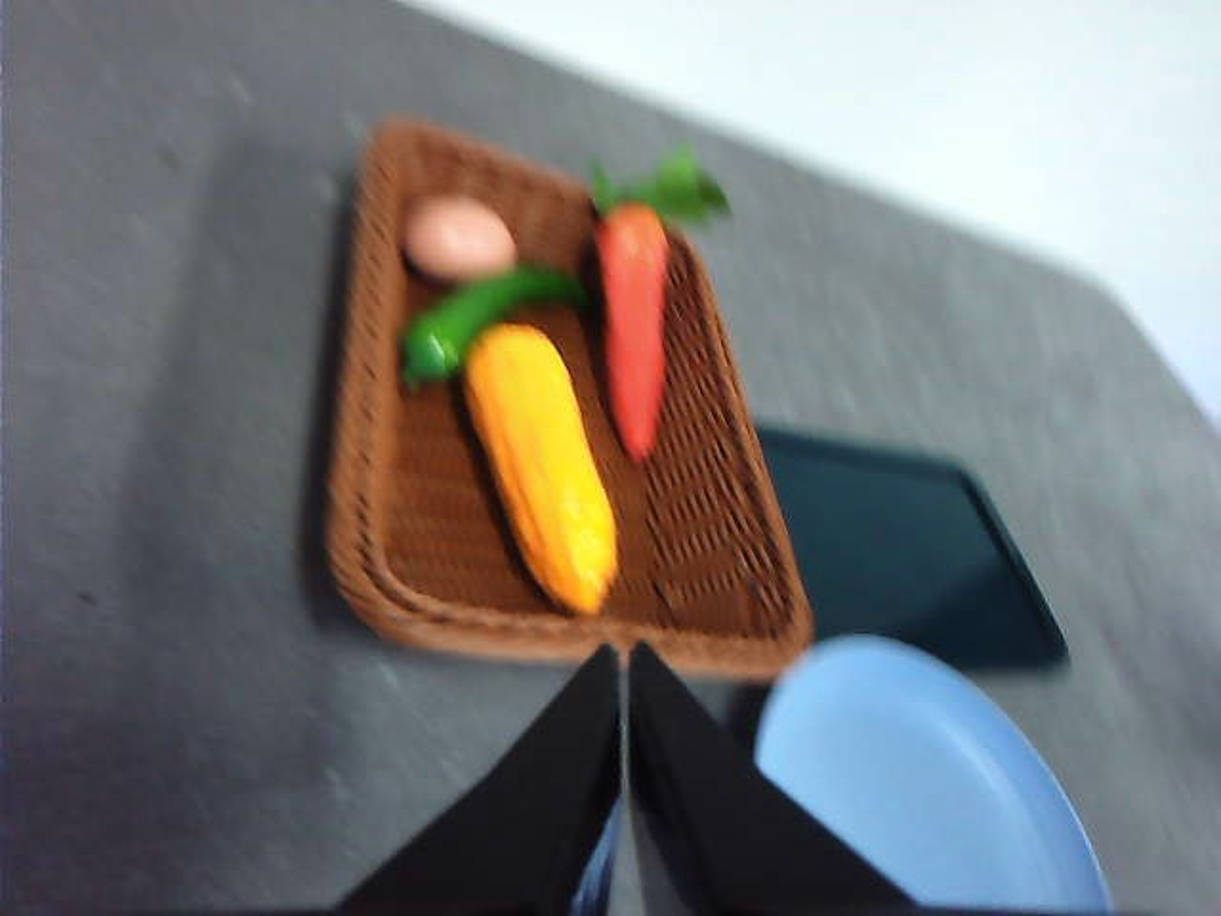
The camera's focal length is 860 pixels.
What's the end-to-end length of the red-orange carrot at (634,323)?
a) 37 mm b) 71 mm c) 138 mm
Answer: c
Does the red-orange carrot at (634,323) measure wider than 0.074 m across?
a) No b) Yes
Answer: a
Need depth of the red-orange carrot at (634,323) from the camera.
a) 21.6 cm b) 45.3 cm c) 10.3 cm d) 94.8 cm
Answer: b
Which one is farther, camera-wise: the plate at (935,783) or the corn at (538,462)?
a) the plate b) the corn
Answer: a
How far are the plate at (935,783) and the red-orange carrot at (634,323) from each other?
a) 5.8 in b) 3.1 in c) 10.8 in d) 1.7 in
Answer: c
